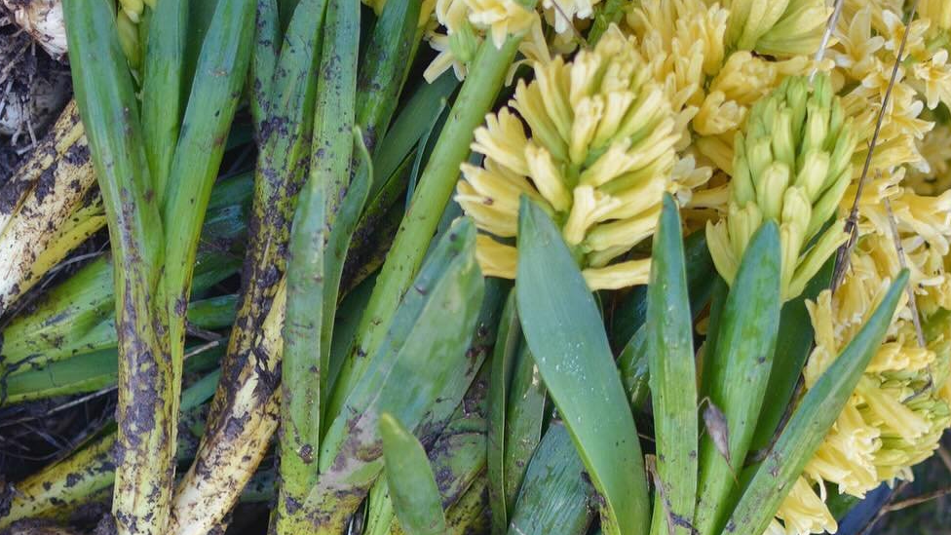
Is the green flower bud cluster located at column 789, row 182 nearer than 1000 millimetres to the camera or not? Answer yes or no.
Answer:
yes
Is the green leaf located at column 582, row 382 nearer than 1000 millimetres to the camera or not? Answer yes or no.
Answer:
yes
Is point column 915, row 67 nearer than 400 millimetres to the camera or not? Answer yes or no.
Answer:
no
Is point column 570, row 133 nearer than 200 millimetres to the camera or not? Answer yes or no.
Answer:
no
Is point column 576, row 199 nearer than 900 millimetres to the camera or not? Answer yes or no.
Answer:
yes
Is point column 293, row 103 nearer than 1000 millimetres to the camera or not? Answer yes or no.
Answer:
yes
